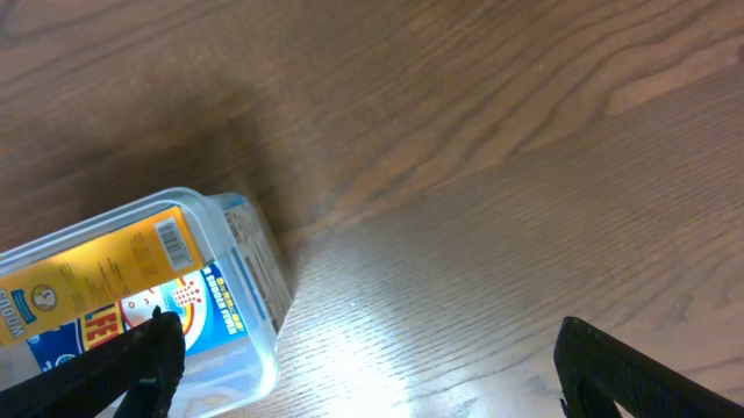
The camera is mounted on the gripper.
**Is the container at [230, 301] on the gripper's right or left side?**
Confirmed: left.

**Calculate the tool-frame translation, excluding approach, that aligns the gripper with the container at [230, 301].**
Go 9.2 centimeters left and 8.9 centimeters down.

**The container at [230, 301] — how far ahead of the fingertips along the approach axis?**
Looks like 12.8 centimeters.

